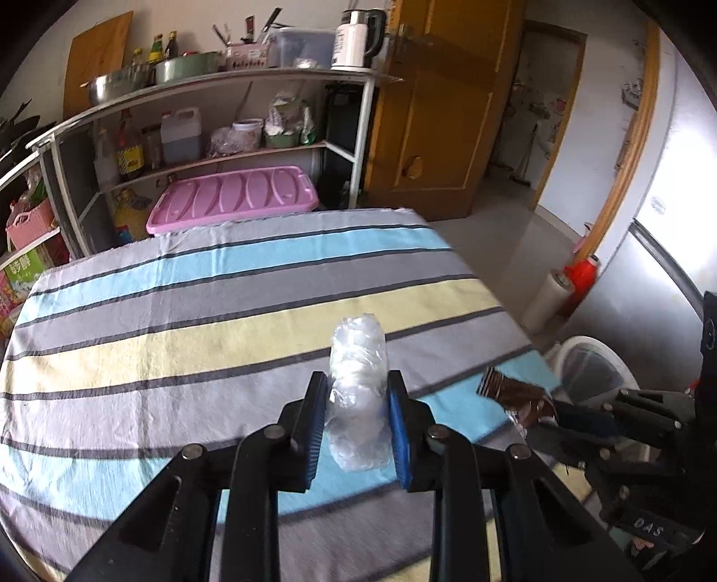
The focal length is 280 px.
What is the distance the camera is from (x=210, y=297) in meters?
0.217

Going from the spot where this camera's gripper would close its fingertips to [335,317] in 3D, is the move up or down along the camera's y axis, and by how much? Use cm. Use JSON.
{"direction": "up", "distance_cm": 2.7}

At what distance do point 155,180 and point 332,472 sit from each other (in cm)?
117.1

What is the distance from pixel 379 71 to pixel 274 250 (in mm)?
775

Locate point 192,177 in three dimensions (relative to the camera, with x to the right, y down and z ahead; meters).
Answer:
(-0.639, -0.515, 0.859)

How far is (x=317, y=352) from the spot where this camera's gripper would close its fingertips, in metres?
0.070

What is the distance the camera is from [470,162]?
49.07 inches

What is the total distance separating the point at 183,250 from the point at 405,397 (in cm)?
27.5

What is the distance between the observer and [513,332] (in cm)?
23.4

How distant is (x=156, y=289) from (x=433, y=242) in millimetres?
310

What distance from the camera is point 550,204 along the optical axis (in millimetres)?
1889

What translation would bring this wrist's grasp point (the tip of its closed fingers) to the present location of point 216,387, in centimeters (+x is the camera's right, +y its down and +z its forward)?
(-9.2, 1.9, 3.3)

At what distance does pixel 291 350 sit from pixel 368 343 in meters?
0.090

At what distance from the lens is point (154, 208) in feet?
2.179

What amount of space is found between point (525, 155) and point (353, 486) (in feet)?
12.742

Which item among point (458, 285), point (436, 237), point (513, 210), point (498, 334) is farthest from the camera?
point (513, 210)

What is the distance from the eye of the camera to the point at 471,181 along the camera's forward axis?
4.455 ft

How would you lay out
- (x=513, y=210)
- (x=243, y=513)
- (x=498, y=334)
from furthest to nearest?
1. (x=513, y=210)
2. (x=498, y=334)
3. (x=243, y=513)

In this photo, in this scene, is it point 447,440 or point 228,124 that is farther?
point 228,124

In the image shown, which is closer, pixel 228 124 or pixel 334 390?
pixel 334 390

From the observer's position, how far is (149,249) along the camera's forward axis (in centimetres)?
24.9

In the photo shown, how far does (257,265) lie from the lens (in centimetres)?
25.3

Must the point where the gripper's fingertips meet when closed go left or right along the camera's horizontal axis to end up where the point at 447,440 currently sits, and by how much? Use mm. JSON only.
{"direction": "right", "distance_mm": 28}

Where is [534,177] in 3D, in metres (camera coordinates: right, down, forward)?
(2.314, -1.675, 2.710)

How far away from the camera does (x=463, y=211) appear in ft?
4.949

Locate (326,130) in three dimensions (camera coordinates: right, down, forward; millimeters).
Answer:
(-120, -770, 1013)

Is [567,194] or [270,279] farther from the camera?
[567,194]
